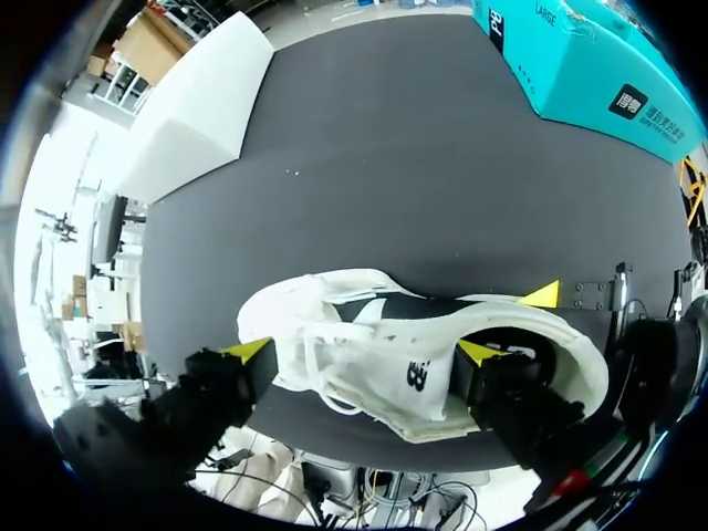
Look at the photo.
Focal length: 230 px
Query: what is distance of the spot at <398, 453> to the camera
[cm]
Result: 18.6 centimetres.
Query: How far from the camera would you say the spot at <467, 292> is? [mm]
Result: 187 millimetres.
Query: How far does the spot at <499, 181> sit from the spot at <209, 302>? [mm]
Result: 389 millimetres.
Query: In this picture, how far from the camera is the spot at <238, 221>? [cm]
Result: 27.7 centimetres.
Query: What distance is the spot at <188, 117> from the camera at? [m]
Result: 0.190 metres.
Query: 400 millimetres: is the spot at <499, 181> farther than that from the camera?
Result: Nope.
